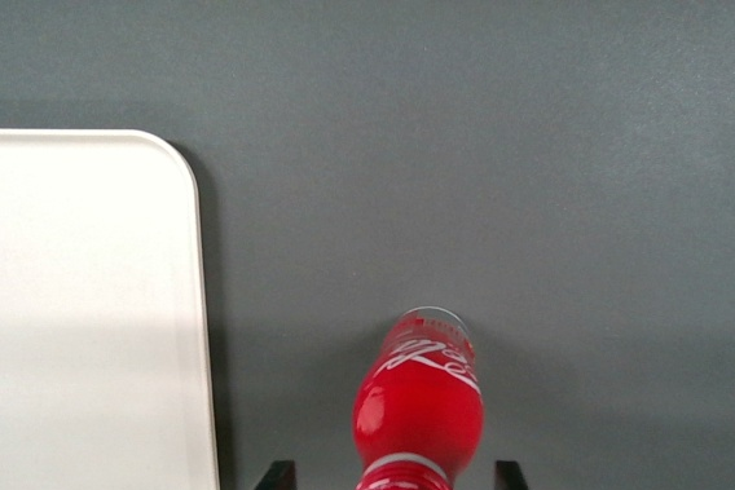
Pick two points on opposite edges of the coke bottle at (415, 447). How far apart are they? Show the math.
Physical size ≈ 4.1 cm
Endpoints: (353, 432), (470, 461)
Size in the image = √((470 - 353)² + (461 - 432)²) = 121 px
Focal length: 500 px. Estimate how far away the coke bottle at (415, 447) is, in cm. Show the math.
Distance from the camera = focal length · physical size / size in the image = 500 · 4.1 / 121 = 16.9 cm
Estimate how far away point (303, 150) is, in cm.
28.8
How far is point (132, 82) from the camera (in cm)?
28.4
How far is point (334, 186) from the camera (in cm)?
29.1
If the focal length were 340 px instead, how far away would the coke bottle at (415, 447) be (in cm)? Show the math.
Distance from the camera = focal length · physical size / size in the image = 340 · 4.1 / 121 = 11.5 cm
